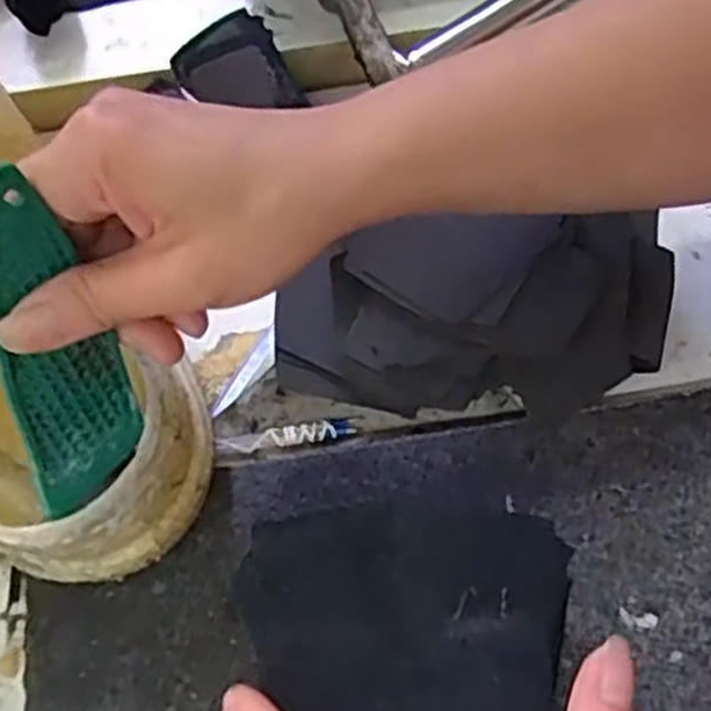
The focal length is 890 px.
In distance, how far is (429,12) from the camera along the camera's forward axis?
1.521ft

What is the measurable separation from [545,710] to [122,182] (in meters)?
0.20

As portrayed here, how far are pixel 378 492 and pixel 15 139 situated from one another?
0.20 m

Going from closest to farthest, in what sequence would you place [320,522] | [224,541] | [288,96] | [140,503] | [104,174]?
1. [104,174]
2. [320,522]
3. [140,503]
4. [224,541]
5. [288,96]

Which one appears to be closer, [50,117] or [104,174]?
[104,174]

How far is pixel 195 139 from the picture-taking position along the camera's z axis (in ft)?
0.88

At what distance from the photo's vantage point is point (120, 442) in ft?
1.07

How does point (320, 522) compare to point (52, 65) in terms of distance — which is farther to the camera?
point (52, 65)

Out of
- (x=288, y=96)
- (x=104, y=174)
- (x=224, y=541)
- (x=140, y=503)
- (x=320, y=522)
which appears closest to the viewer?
(x=104, y=174)

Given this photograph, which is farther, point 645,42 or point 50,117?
point 50,117

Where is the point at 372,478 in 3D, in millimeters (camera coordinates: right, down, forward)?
(7, 52, 379)

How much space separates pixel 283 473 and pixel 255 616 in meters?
0.10

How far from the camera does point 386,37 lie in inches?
17.33

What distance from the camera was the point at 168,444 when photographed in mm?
345

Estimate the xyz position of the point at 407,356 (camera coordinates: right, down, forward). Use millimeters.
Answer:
(23, 0, 383)

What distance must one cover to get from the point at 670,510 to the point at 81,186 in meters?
0.26

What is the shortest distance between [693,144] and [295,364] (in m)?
0.19

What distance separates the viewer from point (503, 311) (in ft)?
1.23

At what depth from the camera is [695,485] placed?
36.4 centimetres

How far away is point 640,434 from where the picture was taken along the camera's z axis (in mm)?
375

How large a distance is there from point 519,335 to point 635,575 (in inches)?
4.17

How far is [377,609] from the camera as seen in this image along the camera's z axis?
11.20 inches

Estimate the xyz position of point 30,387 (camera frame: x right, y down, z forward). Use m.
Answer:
(-0.108, 0.011, 0.300)
